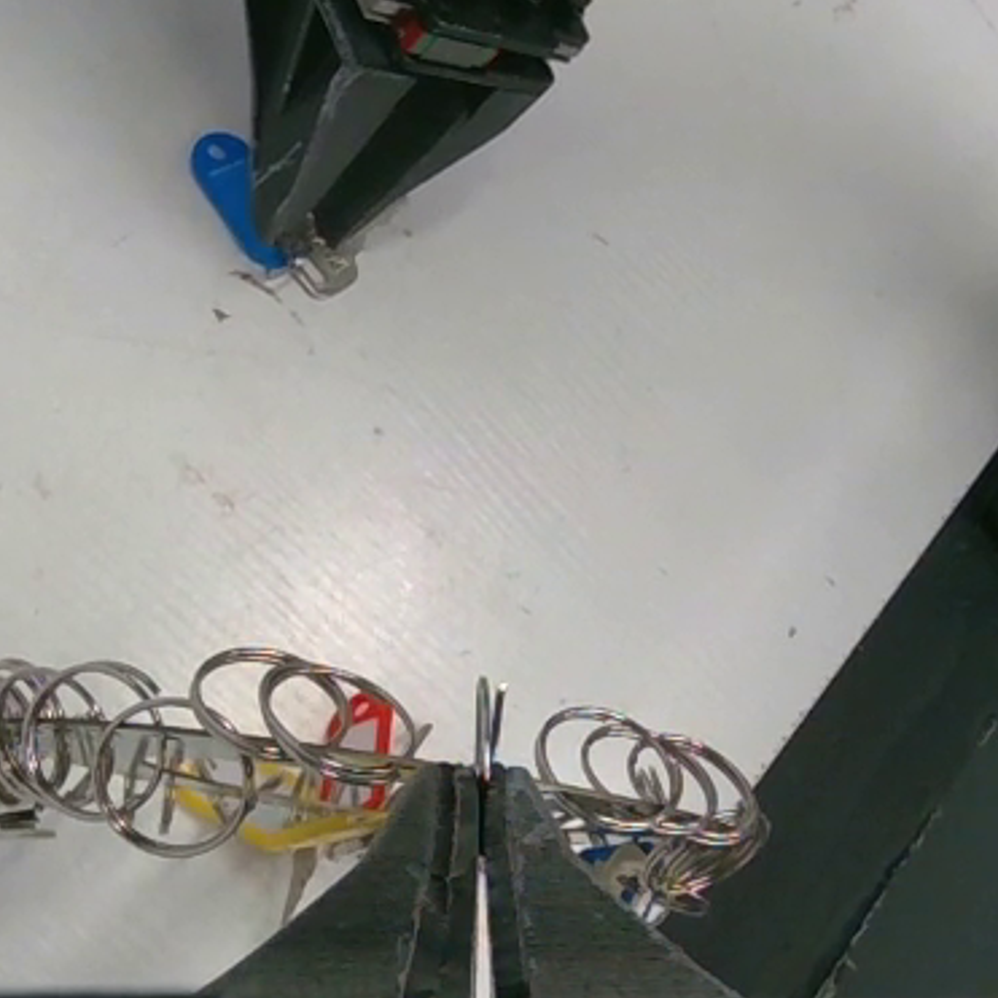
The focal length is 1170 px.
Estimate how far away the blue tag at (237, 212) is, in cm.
35.9
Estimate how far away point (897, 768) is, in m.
0.422
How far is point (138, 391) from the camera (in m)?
0.352
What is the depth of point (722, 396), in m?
0.425
